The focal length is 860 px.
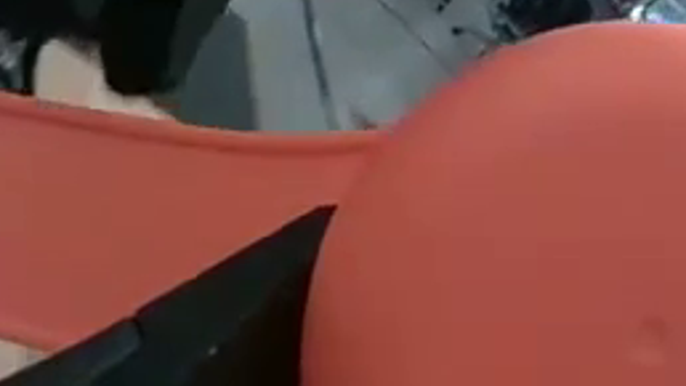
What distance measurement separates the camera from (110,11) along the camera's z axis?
0.484 feet

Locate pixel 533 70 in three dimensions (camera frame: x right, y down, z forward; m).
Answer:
(0.017, -0.011, 0.078)

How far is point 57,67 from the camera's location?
0.629 metres

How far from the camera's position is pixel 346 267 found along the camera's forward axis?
0.261ft

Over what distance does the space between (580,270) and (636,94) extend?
0.016 metres

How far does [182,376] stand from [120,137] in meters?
0.055

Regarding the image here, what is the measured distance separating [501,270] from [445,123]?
0.050ft

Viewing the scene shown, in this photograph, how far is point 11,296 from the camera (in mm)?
116

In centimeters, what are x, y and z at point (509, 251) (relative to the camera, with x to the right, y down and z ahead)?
(1.4, 0.5, 7.2)

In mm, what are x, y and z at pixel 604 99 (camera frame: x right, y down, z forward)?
(23, -8, 73)

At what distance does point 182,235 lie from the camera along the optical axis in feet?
0.383

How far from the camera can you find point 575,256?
0.070m

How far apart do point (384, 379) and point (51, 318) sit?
0.182 ft

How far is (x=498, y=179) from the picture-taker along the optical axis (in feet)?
0.242

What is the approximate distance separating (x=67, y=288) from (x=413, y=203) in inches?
2.20

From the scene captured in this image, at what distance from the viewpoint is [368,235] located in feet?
0.258

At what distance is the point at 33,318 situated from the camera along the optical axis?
115 mm
